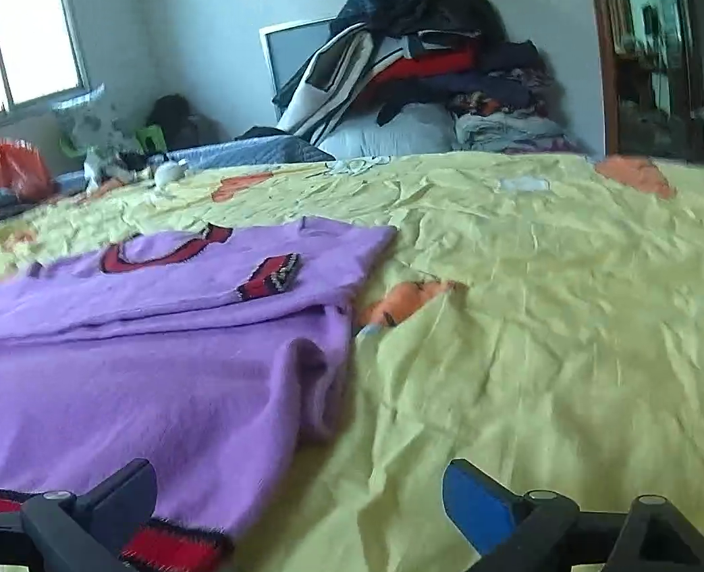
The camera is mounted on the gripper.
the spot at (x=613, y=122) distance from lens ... 82.1 inches.
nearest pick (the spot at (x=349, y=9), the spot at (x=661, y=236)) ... The spot at (x=661, y=236).
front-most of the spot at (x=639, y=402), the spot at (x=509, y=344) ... The spot at (x=639, y=402).
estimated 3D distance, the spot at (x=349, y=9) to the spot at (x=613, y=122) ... 51.6 inches.
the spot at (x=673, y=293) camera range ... 11.3 inches.
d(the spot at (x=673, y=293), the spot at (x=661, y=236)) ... 4.2 inches.
